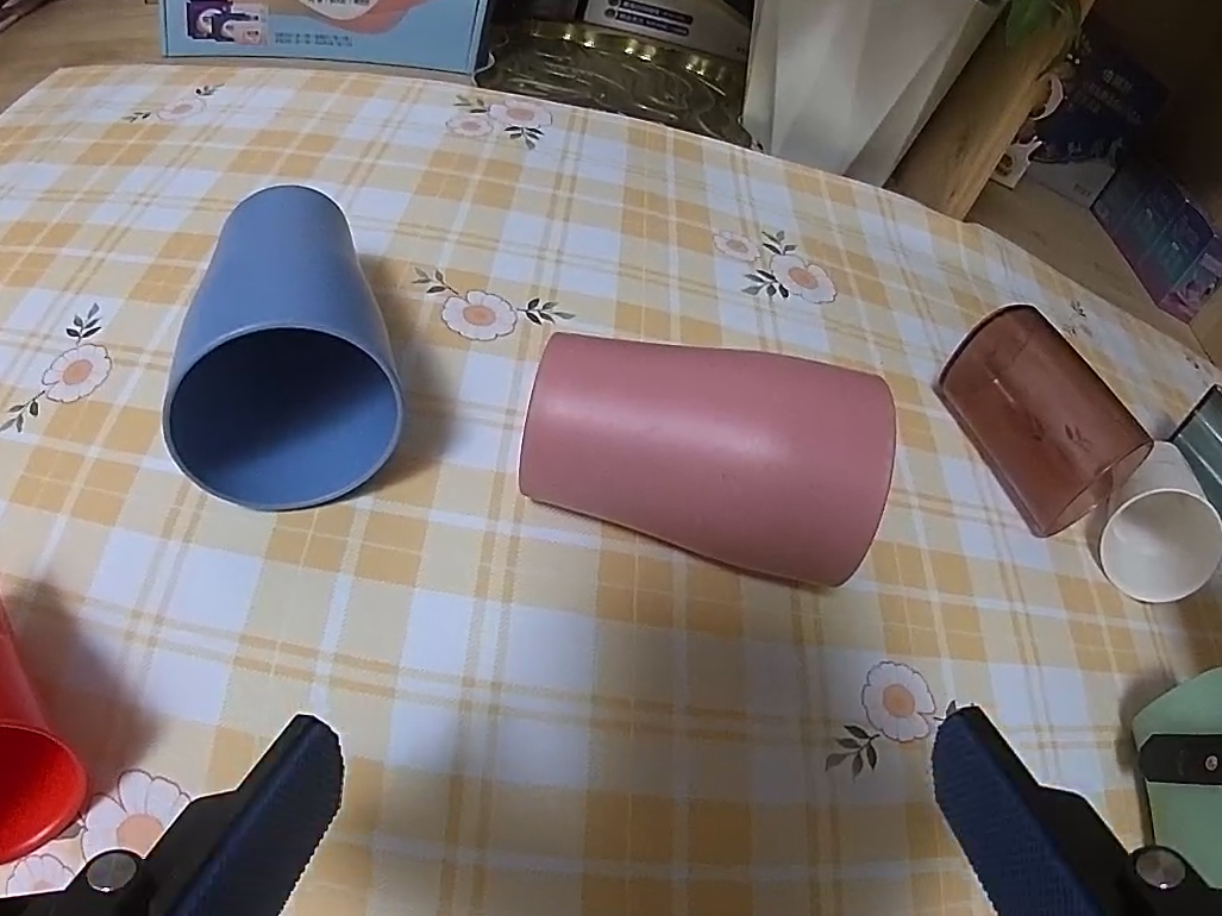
Which half of the picture would contain the box at (1176, 250), right or left, after a flip that keeps the left and right edges where they are? Answer: Right.
If you scanned the image starting at its right edge, which would you reach last, the red cup at (746, 459) or the blue cup at (283, 383)? Answer: The blue cup.
To make the red cup at (746, 459)'s bounding box enclose the blue cup at (283, 383) as well, do you extend it on the right or left side? Answer: Left.
After a left-right mirror of this image, would the box at (1176, 250) sit in the left or right half? Answer: Left.
